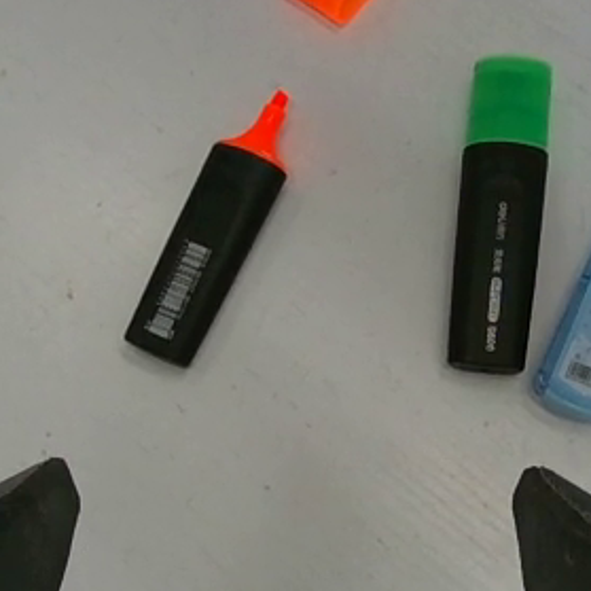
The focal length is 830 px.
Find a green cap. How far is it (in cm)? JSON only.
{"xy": [511, 85], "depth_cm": 26.9}
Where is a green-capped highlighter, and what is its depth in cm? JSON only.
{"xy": [503, 187], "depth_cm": 26.2}
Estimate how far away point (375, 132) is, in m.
0.287
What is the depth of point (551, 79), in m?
0.285
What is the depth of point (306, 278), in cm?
27.7
